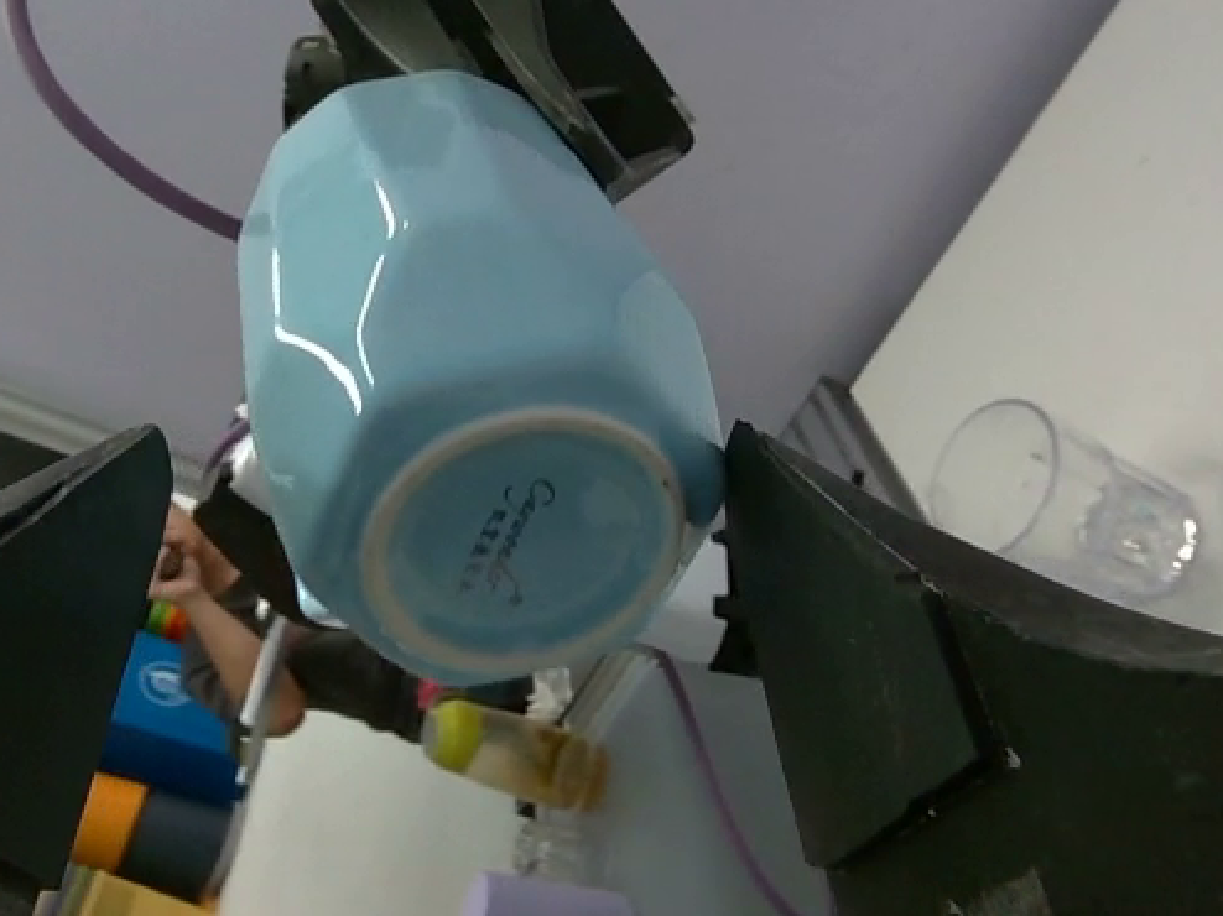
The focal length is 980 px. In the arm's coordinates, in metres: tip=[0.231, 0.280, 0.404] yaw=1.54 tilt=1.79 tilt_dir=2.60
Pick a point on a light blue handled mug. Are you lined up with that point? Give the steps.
Light blue handled mug: pixel (476, 380)
Going straight down, the gripper lands at: (443, 447)
Gap right in the image ≈ 0.020 m
Gap up in the image ≈ -0.020 m (measured parallel to the ground, though from here the point appears above the landing spot)
Image right, in the arm's axes = (cos(yaw), sin(yaw)) = (cos(1.54), sin(1.54)) = (0.031, 1.000)
Image up, in the arm's axes = (-sin(yaw), cos(yaw)) = (-1.000, 0.031)
Move = gap right * image right + gap up * image up = 0.020 * (0.031, 1.000) + (-0.020) * (-1.000, 0.031) = (0.021, 0.019) m
Target = tip + move = (0.231, 0.280) + (0.021, 0.019) = (0.252, 0.299) m
Distance to move = sqrt(0.021^2 + 0.019^2) = 0.028 m
Lined up (within 0.02 m)? 0.028 >= 0.02, so no
